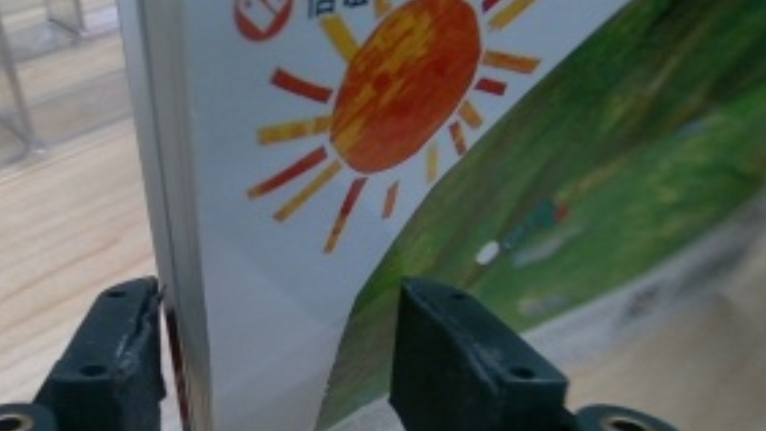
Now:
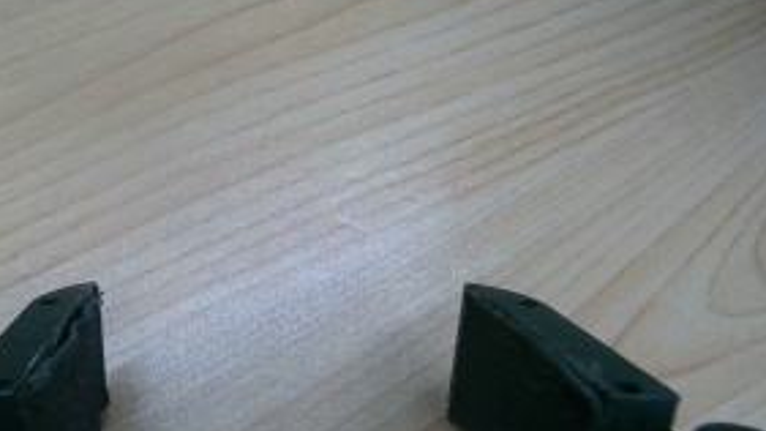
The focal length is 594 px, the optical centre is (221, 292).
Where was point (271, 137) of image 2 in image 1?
hidden
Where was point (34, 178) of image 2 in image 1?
out of view
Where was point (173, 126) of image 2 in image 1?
[11, 364]
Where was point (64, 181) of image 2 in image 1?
out of view
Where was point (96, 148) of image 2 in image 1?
out of view
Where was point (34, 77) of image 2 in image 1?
out of view
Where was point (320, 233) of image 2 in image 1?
out of view
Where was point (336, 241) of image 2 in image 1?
out of view
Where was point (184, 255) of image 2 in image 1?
out of view
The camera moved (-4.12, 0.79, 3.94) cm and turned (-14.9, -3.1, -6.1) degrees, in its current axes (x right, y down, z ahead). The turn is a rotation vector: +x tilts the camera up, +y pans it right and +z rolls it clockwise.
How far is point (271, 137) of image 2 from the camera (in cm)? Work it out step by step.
Same point in image 1: hidden, so can't triangulate
Depth ≈ 13.8 cm
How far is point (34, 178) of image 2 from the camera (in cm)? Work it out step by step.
Same point in image 1: out of view, so can't triangulate
Depth ≈ 13.2 cm
